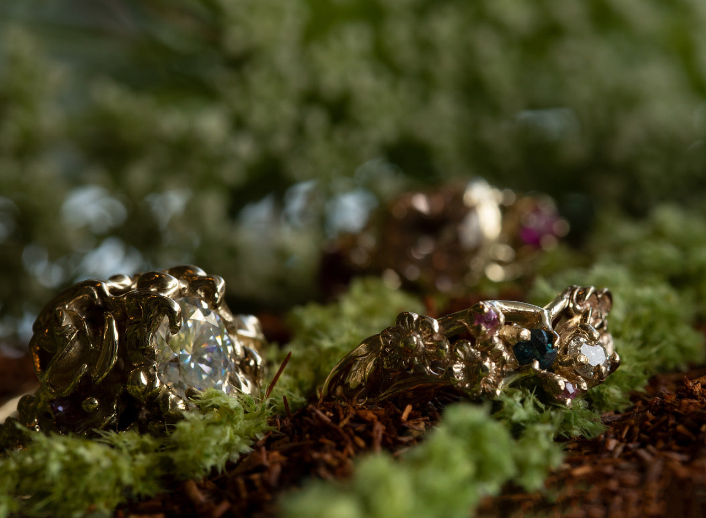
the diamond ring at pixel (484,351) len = 2.0 cm
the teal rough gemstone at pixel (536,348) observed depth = 5.9 cm
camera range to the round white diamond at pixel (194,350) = 6.2 cm
